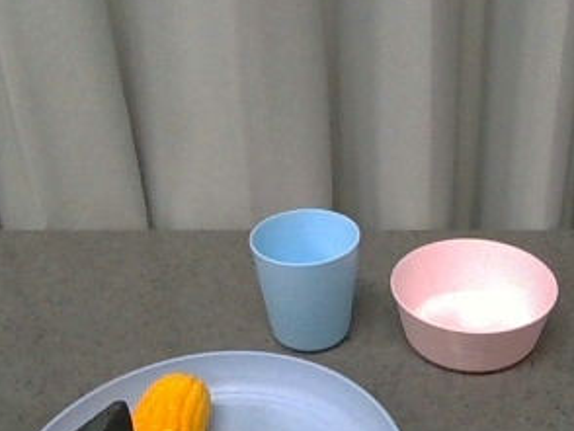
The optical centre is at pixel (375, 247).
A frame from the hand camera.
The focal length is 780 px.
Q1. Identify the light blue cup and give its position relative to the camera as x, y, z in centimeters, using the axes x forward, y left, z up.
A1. (58.0, 5.4, -0.1)

